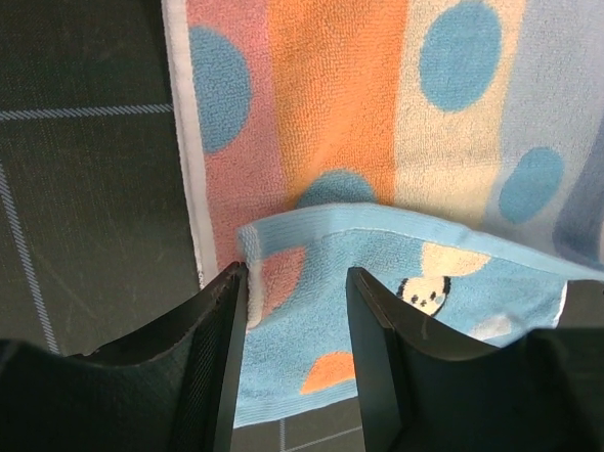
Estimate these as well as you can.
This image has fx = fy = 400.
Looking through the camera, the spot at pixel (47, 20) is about 0.131 m away.
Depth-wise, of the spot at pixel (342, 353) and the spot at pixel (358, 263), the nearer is the spot at pixel (358, 263).
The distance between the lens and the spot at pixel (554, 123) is 0.212 m.
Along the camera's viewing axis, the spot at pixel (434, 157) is 0.193 m out.
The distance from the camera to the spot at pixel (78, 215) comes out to 0.158 m.
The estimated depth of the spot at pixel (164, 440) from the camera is 0.064 m.
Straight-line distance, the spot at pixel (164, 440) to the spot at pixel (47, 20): 0.136 m.
